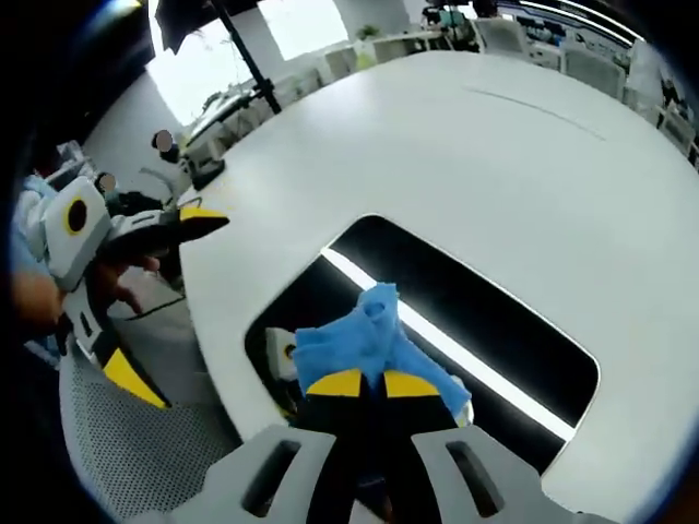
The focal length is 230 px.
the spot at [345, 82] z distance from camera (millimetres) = 547
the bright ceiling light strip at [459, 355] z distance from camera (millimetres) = 121
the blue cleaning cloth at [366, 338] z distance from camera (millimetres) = 114
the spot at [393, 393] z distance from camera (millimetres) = 82
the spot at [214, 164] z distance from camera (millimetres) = 425
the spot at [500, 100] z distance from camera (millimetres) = 271
